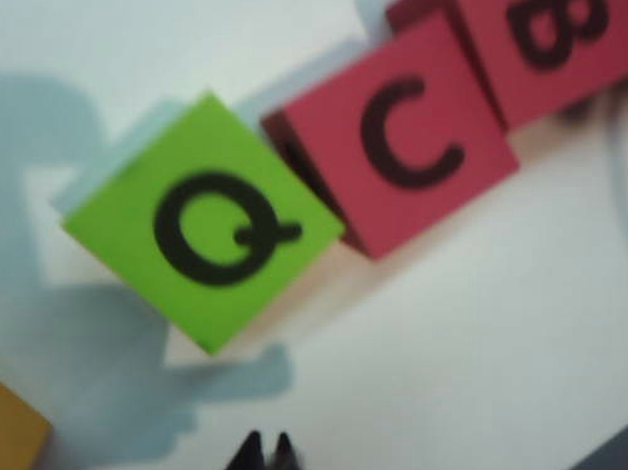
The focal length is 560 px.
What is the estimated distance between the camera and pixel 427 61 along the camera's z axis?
0.493 feet

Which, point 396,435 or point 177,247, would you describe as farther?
point 396,435

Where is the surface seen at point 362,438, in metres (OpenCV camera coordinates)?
(0.019, 0.078, 0.218)

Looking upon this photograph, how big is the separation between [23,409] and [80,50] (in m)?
0.116

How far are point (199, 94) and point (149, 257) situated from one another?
0.227 feet

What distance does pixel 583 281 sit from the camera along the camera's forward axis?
0.751ft

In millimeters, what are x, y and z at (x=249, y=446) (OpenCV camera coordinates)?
(-10, 33, 90)

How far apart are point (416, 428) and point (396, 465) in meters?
0.017

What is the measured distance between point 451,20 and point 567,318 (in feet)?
0.443

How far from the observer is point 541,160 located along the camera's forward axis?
0.217 metres

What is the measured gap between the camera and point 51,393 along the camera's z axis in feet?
0.626

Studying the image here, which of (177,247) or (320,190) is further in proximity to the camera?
(320,190)

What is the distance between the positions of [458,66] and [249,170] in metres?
0.063

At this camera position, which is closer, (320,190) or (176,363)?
(320,190)

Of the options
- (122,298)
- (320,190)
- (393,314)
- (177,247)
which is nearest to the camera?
(177,247)

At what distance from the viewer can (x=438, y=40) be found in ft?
0.492

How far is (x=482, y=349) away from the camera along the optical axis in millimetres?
224

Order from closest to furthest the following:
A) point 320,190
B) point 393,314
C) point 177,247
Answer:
point 177,247, point 320,190, point 393,314

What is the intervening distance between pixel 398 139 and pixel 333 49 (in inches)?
2.34

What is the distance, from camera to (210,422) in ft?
0.670

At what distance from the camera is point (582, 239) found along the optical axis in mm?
226

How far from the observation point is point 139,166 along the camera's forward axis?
0.454ft

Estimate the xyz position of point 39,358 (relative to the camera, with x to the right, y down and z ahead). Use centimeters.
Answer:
(-9.0, 4.0, 18.8)
